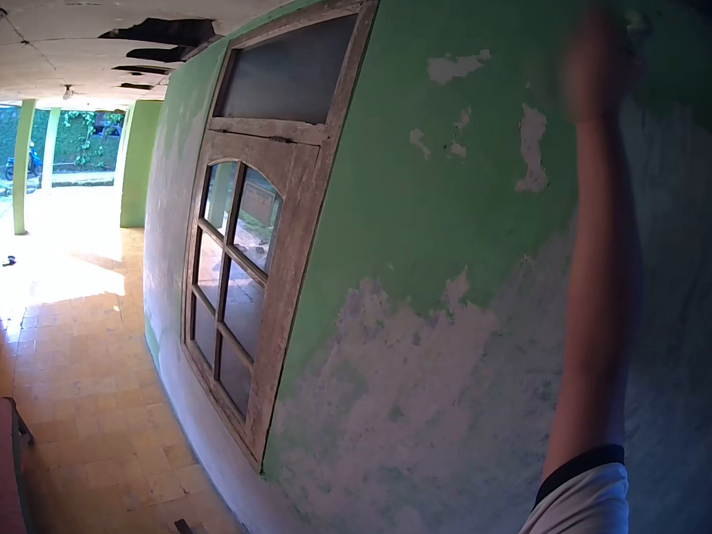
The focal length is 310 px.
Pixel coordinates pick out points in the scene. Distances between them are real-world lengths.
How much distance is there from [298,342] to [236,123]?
684 mm

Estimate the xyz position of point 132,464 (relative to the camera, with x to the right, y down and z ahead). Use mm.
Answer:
(-1359, 1249, 1212)

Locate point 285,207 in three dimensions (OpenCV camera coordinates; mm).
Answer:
(-158, -135, 668)

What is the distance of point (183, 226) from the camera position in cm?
119.8

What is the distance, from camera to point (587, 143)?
0.681 ft

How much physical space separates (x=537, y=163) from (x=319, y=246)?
0.417 meters

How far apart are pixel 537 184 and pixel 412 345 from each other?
11.72 inches

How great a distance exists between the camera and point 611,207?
19.9 centimetres

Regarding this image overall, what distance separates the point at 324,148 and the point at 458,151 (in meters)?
0.281

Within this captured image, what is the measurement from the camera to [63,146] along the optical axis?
6547mm

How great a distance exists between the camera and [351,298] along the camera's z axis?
54.0 centimetres

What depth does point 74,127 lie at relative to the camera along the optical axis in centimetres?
662.4

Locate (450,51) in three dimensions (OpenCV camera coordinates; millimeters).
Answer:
(153, -328, 366)

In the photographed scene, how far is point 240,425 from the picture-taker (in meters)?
0.952

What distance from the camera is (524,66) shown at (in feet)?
0.985

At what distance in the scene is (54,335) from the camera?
5.578 ft
